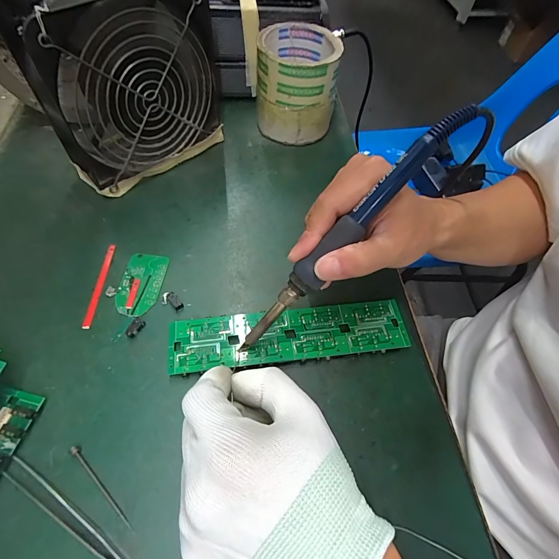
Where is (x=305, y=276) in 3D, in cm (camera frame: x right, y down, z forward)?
(1.7, -0.2, 22.1)

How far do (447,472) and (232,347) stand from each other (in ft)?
0.550

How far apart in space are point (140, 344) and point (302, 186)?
229 mm

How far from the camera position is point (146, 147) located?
0.324 m

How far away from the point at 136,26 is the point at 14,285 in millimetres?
227

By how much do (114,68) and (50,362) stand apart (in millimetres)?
229

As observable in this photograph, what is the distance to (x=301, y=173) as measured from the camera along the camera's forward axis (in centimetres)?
37.9

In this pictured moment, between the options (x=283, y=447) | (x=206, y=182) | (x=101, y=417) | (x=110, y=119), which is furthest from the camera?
(x=206, y=182)

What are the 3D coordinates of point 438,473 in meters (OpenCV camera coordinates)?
(0.105, 0.127, 0.222)

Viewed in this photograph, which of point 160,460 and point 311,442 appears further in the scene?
point 160,460

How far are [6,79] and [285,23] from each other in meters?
0.284

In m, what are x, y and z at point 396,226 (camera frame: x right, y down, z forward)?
(0.076, -0.034, 0.219)

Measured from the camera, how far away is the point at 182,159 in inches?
14.32

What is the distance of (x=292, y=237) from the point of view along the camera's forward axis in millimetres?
327

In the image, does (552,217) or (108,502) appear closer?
(108,502)

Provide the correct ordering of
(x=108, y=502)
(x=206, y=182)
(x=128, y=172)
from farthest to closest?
1. (x=206, y=182)
2. (x=128, y=172)
3. (x=108, y=502)

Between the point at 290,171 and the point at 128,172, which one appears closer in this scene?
the point at 128,172

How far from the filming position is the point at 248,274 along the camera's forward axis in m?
0.300

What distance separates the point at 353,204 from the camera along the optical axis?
0.708 ft

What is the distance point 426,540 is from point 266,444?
122mm

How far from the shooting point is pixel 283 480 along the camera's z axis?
5.98 inches

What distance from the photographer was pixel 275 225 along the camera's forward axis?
1.090ft

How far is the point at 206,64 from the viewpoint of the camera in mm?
315
